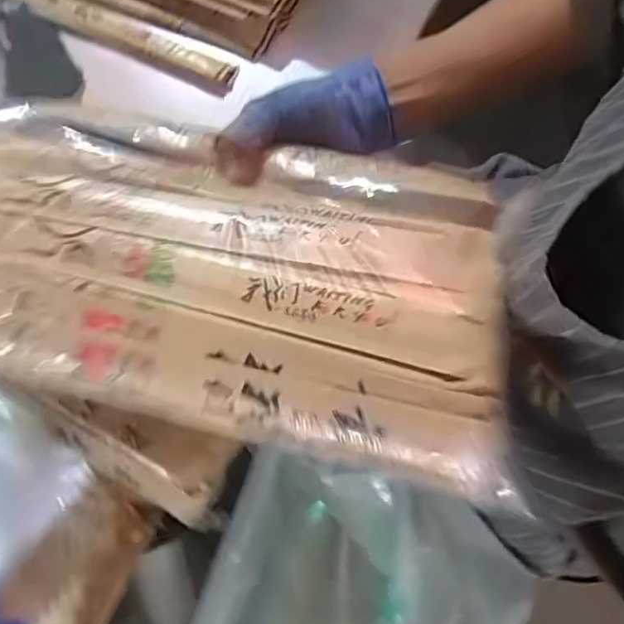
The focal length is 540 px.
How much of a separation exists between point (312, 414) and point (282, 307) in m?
0.047

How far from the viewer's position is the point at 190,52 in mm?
555

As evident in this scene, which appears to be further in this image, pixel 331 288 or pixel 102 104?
pixel 102 104

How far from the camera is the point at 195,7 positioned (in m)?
0.553

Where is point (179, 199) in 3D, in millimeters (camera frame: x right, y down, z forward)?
(-64, -54, 249)

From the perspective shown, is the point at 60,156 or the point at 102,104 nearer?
the point at 60,156

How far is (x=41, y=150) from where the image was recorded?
260mm

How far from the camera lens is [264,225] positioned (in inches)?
9.52

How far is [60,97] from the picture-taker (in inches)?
21.11

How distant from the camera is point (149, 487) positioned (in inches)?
15.68

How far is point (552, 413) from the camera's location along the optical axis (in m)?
0.309

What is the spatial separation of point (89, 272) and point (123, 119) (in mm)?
387

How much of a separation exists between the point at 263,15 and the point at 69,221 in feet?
1.326

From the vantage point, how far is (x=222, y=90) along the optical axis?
54.6 cm

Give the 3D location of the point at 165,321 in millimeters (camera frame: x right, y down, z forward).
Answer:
(-65, 3, 230)

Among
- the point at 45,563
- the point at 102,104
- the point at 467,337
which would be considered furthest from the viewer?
the point at 102,104

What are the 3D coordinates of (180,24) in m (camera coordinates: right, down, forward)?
(-0.143, -0.309, 0.558)

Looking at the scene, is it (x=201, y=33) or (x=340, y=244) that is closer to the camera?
(x=340, y=244)

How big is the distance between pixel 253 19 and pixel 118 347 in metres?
0.445

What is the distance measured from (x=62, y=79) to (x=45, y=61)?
23 mm

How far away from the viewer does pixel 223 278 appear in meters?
0.230

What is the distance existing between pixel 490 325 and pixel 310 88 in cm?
17.8

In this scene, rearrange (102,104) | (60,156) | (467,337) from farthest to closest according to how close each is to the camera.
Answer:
(102,104) > (60,156) > (467,337)
